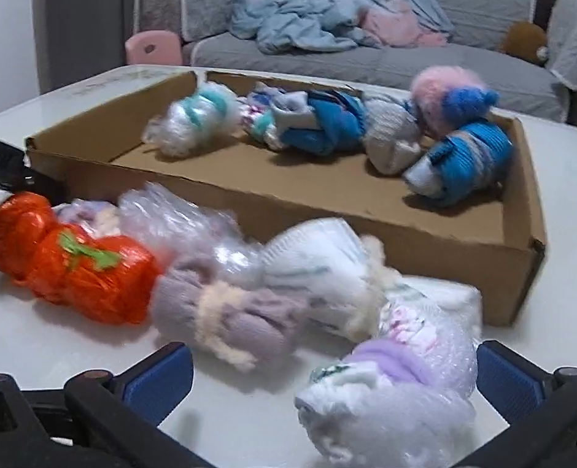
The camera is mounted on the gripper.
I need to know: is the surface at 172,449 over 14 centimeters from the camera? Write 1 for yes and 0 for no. 0
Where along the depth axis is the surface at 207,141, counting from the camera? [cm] 35.6 centimeters.
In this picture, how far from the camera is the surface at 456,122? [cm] Close to 30.8 centimeters.
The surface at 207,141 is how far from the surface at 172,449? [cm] It comes to 31.3 centimeters.
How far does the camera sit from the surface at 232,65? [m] It's about 1.327 meters away.
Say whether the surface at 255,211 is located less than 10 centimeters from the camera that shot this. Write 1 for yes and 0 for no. 0
